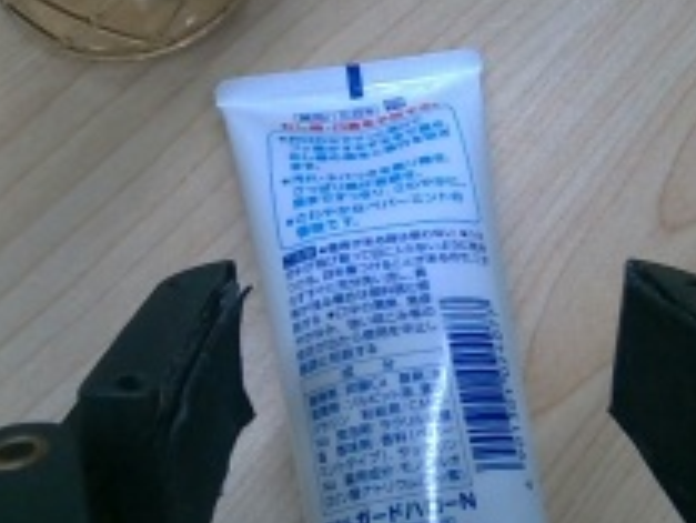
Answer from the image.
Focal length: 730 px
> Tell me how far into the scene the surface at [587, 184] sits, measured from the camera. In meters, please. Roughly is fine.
0.17 meters
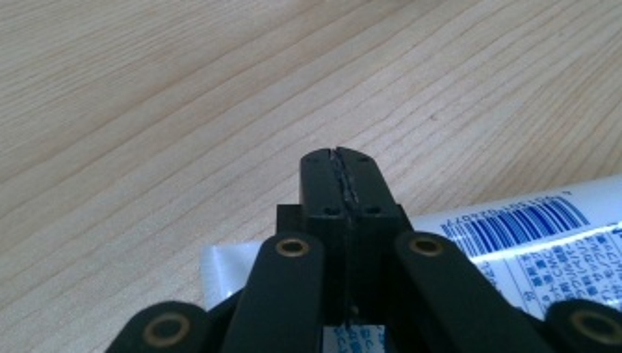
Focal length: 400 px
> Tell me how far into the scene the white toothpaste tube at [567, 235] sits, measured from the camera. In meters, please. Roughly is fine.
0.11 meters
